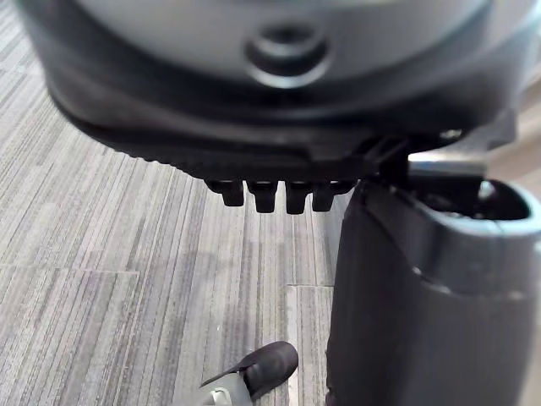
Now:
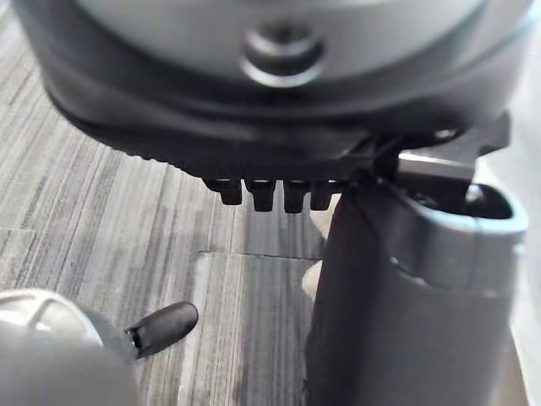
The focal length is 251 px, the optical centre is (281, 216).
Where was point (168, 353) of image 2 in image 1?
[274, 397]
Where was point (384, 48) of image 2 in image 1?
moved
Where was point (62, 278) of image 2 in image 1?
[167, 319]
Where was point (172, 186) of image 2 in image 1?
[254, 220]
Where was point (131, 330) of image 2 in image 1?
[240, 369]
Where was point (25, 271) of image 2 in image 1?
[133, 314]
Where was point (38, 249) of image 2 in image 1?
[143, 291]
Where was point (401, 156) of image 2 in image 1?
moved
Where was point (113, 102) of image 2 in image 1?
on the gripper
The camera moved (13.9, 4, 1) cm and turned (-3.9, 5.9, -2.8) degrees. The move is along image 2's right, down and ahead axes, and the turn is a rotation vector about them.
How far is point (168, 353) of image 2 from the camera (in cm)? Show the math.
Match in image 1: (274, 397)
Lens distortion: small
With the camera's turn undone = (274, 397) rotated by (3.9, -5.9, 2.8) degrees = (241, 373)
Parallax in x = 241 - 168 = 73 px
Pixels from centre = 241 - 281 = -40 px
Depth = (focal length * move right - pixels from centre * move ahead) / parallax = (251 * 13.9 - (-40) * 1) / 73 = (3488.9 - (-40)) / 73 = 3528.9 / 73 = 48.3 cm
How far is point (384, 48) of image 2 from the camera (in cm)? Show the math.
Match in image 1: it moved, so can't triangulate
Estimated depth: about 4.5 cm
